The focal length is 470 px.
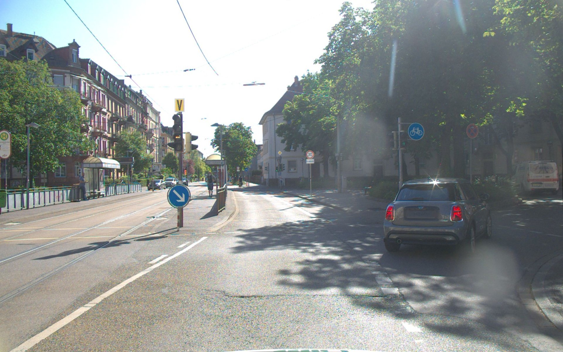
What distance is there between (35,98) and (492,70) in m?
43.9

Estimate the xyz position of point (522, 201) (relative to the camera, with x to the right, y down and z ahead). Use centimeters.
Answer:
(1196, 134, 2394)

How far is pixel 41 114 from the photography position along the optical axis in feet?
146

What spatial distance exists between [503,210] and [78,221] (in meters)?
16.4

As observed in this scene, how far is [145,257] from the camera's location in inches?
360

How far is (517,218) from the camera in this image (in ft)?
50.8

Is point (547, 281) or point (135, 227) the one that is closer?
point (547, 281)

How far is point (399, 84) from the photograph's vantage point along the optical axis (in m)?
20.7

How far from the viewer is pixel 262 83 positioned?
119 feet

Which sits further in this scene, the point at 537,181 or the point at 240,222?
the point at 537,181

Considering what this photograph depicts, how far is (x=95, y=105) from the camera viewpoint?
7185 cm

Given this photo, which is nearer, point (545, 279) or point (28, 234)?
point (545, 279)

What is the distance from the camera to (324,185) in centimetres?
4543

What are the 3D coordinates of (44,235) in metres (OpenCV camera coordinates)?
(-6.61, 1.64, 12.93)

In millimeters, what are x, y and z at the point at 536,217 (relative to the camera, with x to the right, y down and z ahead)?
(8184, 1380, 15496)

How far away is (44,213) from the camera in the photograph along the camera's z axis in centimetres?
2060

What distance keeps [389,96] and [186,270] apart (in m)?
20.1

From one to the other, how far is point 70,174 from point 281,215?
53014 millimetres

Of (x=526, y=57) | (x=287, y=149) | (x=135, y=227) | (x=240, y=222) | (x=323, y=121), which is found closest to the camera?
(x=135, y=227)

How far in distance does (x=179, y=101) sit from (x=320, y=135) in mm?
35643

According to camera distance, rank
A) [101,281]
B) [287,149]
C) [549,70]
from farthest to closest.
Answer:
[287,149], [549,70], [101,281]

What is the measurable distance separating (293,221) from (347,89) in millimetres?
8167

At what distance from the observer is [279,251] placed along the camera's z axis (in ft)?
31.6
